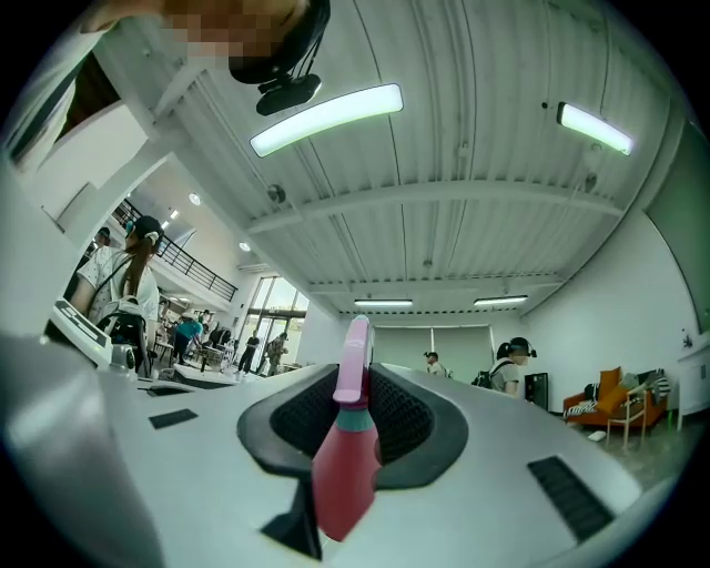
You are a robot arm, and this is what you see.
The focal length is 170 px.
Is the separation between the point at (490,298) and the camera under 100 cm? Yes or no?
No
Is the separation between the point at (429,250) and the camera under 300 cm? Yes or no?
Yes
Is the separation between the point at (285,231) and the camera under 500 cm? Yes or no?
Yes
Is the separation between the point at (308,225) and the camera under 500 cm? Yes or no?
Yes
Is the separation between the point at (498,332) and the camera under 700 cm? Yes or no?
Yes
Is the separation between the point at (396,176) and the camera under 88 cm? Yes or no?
No
